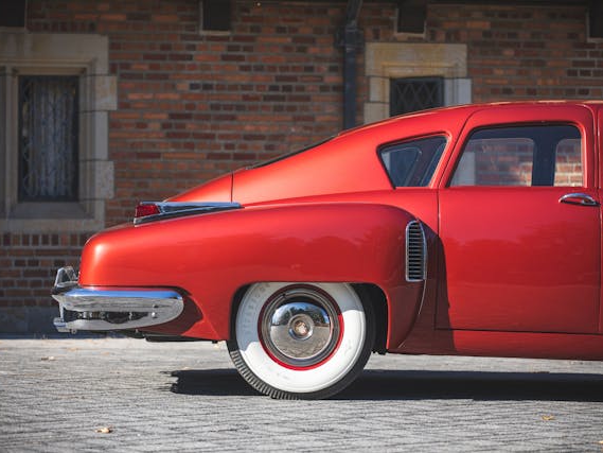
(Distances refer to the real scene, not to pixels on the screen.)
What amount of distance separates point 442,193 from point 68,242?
8811mm

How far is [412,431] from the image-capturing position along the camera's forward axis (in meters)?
7.94

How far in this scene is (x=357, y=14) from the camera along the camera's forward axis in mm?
17680

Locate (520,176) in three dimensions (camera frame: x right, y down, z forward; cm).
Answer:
(117, -27, 938)

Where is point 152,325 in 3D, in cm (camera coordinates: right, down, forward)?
(-78, 52, 916)

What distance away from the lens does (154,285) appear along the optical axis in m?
9.23

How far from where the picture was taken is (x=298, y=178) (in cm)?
965

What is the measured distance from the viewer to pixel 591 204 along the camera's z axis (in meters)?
9.17

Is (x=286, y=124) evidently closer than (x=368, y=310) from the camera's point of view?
No

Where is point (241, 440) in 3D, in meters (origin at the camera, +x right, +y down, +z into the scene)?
(-0.26, 0.92, 7.52)

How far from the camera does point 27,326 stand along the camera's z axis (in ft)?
57.0

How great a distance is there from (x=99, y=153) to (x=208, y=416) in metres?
9.48

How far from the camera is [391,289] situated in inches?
358

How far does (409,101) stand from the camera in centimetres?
1852

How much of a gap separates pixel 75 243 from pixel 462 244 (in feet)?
29.5

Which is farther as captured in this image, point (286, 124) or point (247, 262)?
point (286, 124)

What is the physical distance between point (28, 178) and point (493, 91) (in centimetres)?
495

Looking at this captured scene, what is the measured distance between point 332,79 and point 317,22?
613 millimetres

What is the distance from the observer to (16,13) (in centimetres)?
1768

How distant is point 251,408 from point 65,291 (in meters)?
1.32

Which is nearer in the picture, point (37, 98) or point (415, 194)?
point (415, 194)
